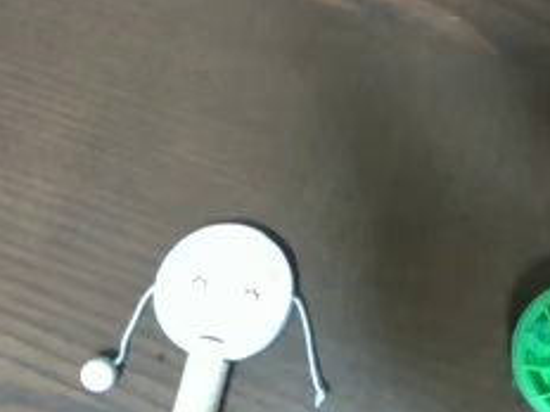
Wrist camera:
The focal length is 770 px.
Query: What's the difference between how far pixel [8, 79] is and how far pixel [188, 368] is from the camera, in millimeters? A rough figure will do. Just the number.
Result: 55
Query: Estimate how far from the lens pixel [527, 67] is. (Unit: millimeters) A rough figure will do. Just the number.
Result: 306
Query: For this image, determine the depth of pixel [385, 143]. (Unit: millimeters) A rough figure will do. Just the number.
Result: 307
